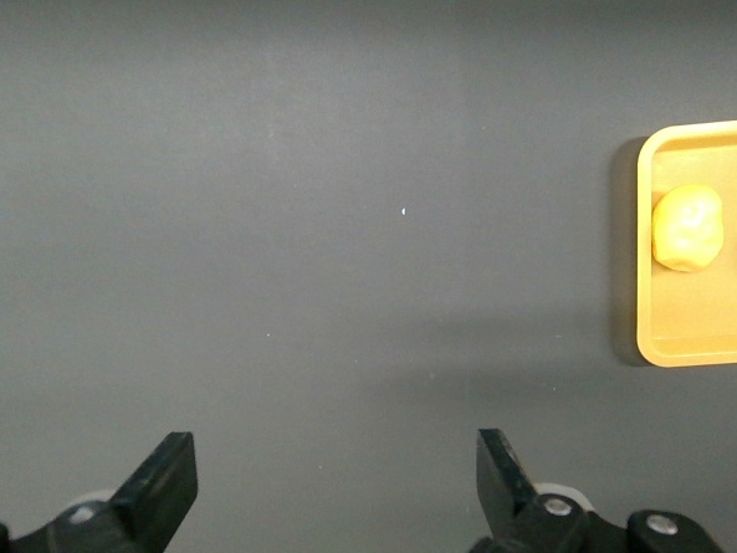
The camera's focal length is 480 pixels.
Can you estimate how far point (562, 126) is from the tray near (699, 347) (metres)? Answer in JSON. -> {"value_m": 0.296}
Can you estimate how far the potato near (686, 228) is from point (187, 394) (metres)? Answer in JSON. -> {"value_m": 0.591}
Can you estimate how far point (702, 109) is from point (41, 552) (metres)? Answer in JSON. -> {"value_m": 0.647}
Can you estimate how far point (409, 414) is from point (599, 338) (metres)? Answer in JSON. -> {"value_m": 0.241}
